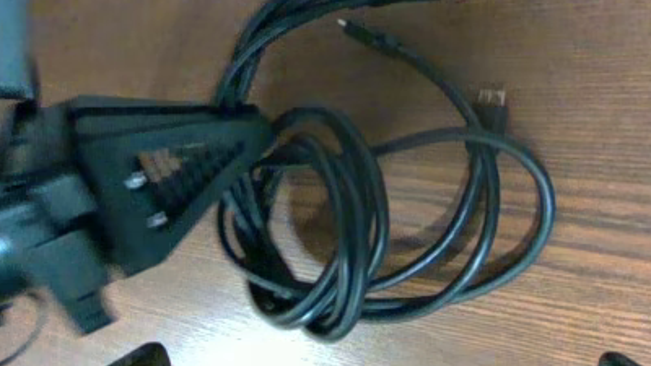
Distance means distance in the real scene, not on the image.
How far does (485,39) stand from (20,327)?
0.456m

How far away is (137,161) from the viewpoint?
0.218 metres

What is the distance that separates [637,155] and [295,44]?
0.582 feet

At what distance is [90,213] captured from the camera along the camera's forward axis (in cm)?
20.6

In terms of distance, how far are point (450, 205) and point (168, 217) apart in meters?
0.122

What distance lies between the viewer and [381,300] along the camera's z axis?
0.244 m

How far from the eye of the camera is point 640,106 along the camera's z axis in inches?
7.15

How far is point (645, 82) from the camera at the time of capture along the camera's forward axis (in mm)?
181

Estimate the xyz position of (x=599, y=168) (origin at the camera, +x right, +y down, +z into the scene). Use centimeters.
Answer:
(10.5, -0.6, 19.0)

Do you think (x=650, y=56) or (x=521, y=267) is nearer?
(x=650, y=56)

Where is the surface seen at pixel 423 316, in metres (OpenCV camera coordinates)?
(0.044, 0.059, 0.229)

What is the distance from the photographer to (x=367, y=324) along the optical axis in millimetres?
257

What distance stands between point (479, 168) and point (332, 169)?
60 mm

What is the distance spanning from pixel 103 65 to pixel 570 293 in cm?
34.7

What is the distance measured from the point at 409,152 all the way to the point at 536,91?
0.207ft

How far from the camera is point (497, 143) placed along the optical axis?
0.677 feet

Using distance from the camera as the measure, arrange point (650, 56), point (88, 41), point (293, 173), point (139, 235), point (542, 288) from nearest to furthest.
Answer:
point (650, 56)
point (542, 288)
point (139, 235)
point (293, 173)
point (88, 41)

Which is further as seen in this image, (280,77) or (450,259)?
(280,77)

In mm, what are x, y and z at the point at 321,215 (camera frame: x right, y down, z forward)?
(-1, 17, 274)

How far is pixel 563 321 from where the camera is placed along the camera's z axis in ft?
0.652

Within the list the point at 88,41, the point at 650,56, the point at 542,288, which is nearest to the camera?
the point at 650,56

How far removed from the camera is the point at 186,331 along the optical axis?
1.122ft
